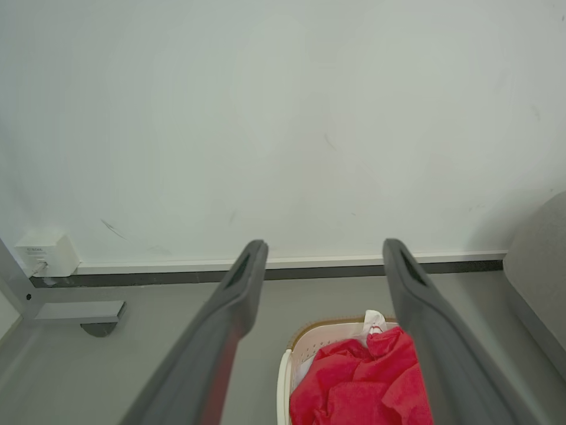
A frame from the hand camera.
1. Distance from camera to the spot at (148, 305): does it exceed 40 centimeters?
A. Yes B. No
A
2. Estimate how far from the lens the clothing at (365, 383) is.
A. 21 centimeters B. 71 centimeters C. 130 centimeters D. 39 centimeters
D
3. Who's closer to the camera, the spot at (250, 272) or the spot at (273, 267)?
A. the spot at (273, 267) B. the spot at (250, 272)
B
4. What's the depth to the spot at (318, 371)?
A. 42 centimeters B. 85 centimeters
A
